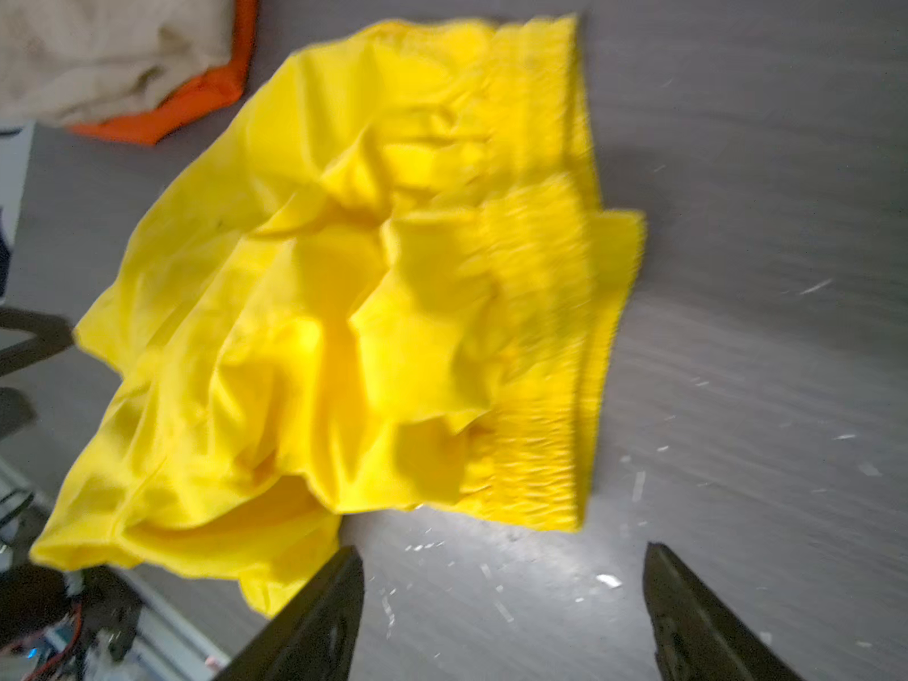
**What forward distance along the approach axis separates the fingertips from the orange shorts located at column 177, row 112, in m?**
0.329 m.

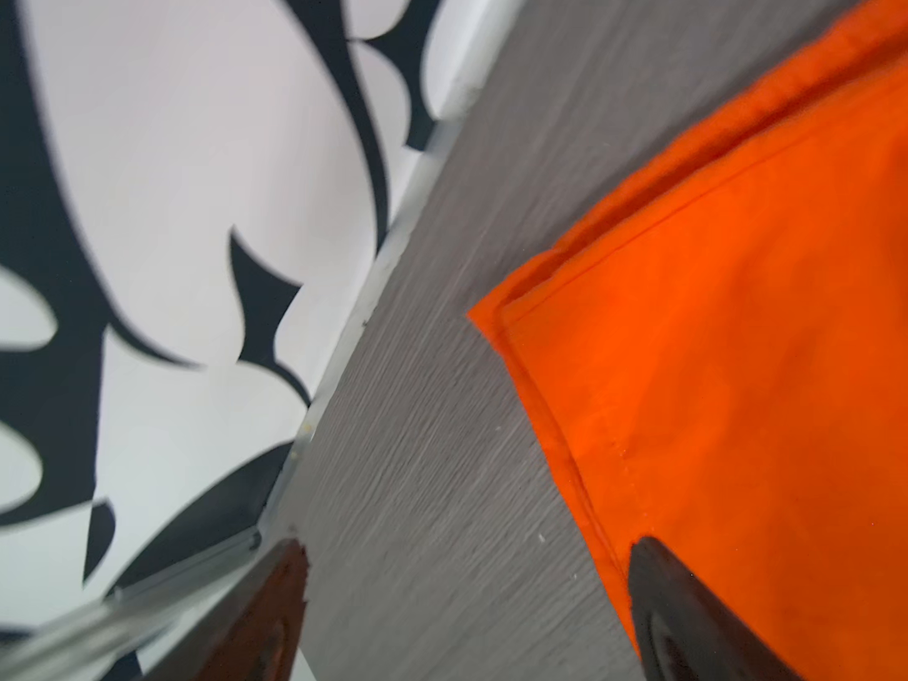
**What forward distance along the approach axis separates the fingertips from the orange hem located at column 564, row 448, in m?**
0.089 m.

